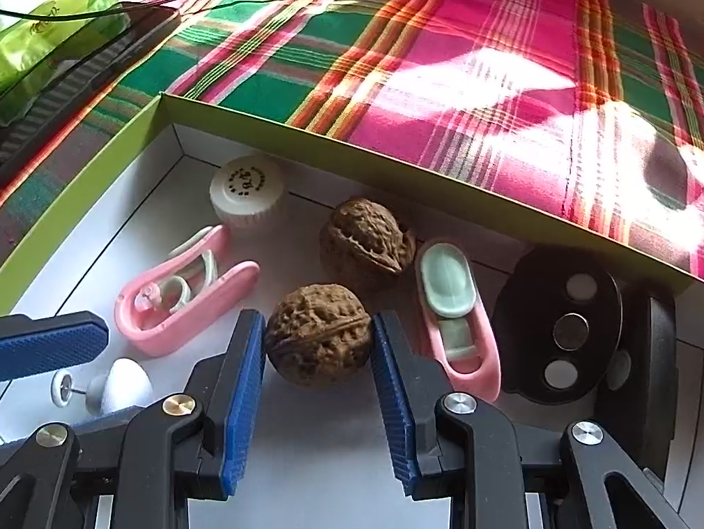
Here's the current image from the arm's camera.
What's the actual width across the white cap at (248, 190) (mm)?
26 mm
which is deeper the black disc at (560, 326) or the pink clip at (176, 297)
the pink clip
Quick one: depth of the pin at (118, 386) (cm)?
10.6 cm
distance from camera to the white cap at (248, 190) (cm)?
14.4 cm
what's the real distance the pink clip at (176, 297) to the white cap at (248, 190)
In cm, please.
4.3 cm
